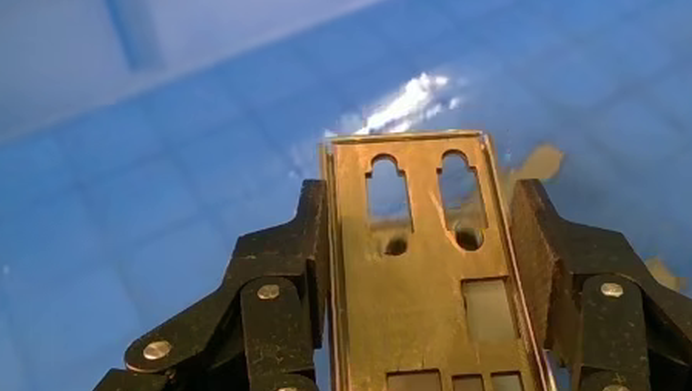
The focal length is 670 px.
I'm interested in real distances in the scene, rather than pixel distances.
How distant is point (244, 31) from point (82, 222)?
0.328 feet

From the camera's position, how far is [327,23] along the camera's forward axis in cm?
29.6

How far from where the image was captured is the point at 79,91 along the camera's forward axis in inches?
10.16

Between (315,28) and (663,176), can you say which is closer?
(663,176)

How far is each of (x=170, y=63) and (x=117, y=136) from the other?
0.035 m

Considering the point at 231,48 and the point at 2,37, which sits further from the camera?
the point at 231,48

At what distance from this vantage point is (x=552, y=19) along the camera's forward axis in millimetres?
294

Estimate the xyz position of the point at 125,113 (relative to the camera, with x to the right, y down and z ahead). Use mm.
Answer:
(-87, -33, 268)

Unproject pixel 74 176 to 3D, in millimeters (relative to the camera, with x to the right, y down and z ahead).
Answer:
(-100, -7, 251)

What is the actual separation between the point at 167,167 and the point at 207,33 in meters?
0.058

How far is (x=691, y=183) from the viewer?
234 mm

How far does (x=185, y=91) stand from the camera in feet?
0.898

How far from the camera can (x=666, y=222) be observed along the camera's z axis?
224 millimetres

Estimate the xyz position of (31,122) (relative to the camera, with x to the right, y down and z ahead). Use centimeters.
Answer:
(-11.9, -2.8, 25.8)

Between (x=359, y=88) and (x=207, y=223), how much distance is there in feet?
0.280

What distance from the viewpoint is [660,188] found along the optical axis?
0.234 meters

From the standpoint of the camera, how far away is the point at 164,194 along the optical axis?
0.240m

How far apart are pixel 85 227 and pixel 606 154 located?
18.8 centimetres

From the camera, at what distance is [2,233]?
0.769ft

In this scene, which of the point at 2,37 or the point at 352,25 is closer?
the point at 2,37

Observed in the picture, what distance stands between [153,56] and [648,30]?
0.209 m
